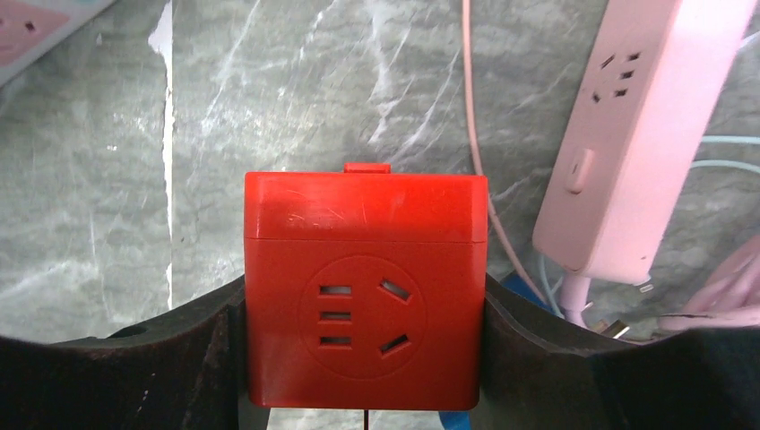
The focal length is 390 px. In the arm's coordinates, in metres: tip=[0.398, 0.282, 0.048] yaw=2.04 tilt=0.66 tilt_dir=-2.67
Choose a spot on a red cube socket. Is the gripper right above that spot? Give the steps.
Red cube socket: at (365, 236)
Where the gripper would land: (372, 261)
Error right in the picture: about 0.001 m
Error up in the picture: about 0.025 m
Picture right, in the arm's axes = (cos(yaw), sin(yaw)) = (cos(2.04), sin(2.04)) = (-0.452, 0.892)
Picture up, in the arm's axes = (-sin(yaw), cos(yaw)) = (-0.892, -0.452)
Move = error right * picture right + error up * picture up = 0.001 * (-0.452, 0.892) + 0.025 * (-0.892, -0.452) = (-0.023, -0.010) m
Goal = tip + move = (0.398, 0.282) + (-0.023, -0.010) = (0.375, 0.272) m
Length of the move = sqrt((-0.023)^2 + (-0.010)^2) = 0.025 m
Lined up (within 0.02 m)? 0.025 >= 0.02, so no
